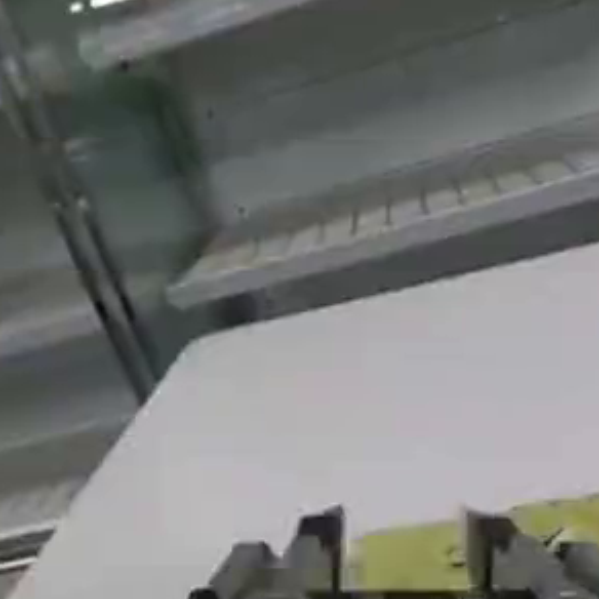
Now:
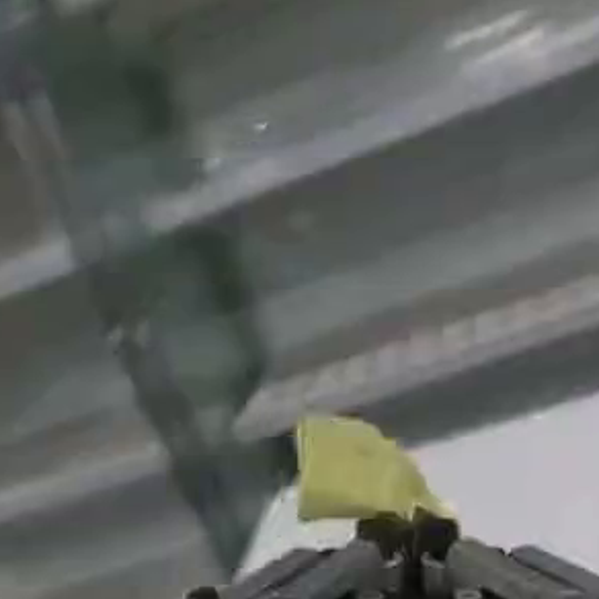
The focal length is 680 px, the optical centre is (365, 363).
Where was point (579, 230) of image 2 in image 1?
[552, 116]
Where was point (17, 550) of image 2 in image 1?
out of view
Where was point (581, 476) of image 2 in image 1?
[507, 332]
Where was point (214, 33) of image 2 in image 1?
out of view
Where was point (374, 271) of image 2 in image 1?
[333, 143]
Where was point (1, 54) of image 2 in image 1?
out of view
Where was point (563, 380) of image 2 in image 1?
hidden
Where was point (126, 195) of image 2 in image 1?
[58, 23]
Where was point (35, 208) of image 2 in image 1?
out of view
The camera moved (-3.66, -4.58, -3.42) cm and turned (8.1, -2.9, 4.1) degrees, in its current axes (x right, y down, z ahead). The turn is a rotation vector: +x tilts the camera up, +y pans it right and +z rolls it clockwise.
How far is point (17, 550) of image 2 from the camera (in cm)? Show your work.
Same point in image 1: out of view, so can't triangulate
Depth by eye ≈ 162.6 cm
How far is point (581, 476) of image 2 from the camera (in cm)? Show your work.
Same point in image 1: (507, 332)
Lens distortion: small
With the camera's turn undone = (507, 332) rotated by (-8.1, 2.9, -4.1) degrees = (545, 417)
Disparity in y = 417 − 476 = -59 px
Pixels from centre = 417 − 363 = 54 px
Depth = (focal length × move down − pixels from centre × move ahead) ÷ disparity = (680 × (-4.58) − 54 × (-3.42)) ÷ (-59) = (-3114.4 − (-184.68)) ÷ (-59) = -2929.72 ÷ (-59) = 49.7 cm
